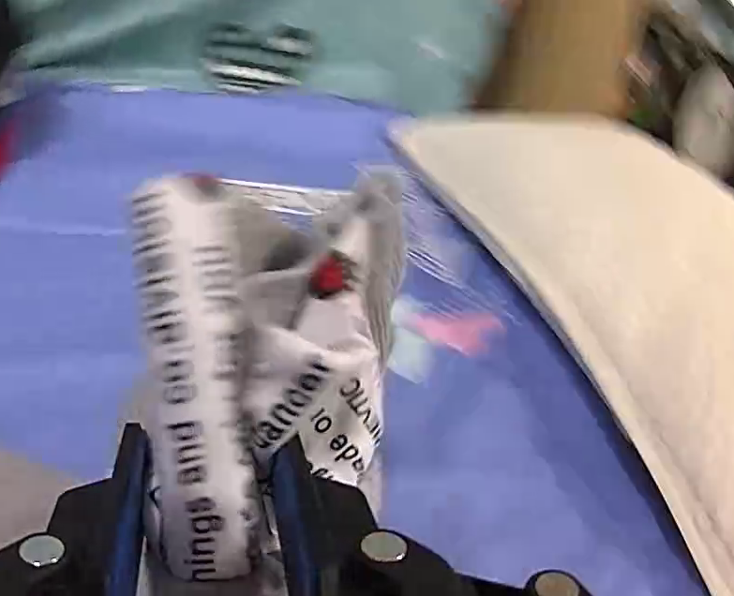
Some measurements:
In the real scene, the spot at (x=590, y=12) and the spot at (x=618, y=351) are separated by 64.3 centimeters, point to point.
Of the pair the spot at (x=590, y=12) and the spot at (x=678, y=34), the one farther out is the spot at (x=678, y=34).
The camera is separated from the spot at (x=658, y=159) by 58.8 centimeters.
